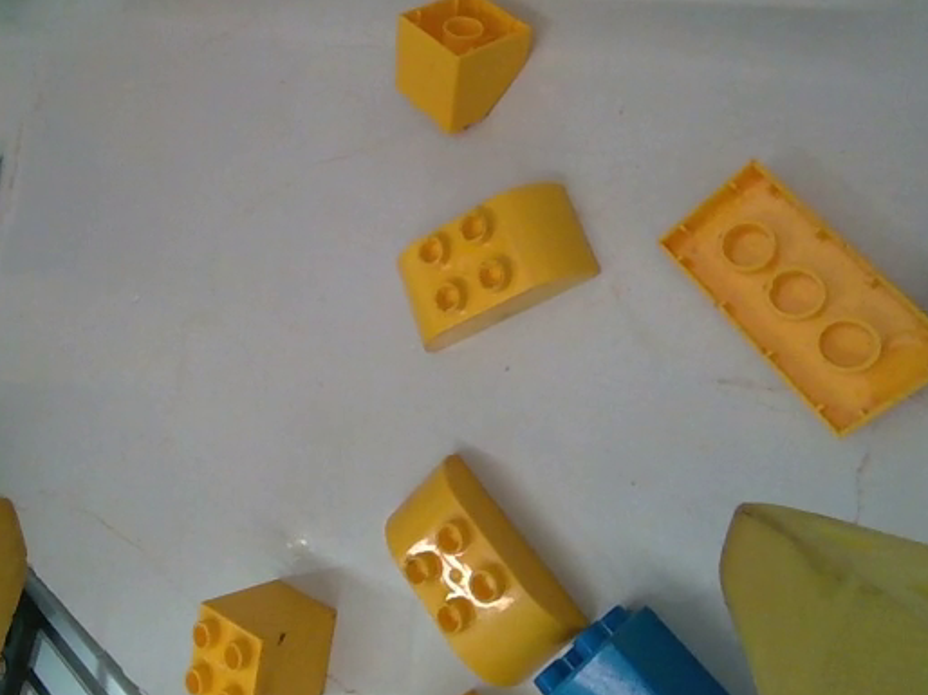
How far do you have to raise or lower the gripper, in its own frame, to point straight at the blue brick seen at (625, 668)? down: 84 millimeters
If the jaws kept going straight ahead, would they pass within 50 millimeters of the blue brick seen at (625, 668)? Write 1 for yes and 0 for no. 0
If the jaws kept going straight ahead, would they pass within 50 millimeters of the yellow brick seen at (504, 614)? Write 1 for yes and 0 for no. 0
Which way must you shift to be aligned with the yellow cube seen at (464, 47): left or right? right
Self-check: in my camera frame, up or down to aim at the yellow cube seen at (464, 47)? up
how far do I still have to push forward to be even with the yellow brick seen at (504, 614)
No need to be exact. 67 millimeters
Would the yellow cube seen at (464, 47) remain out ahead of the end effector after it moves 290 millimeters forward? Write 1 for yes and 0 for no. 0
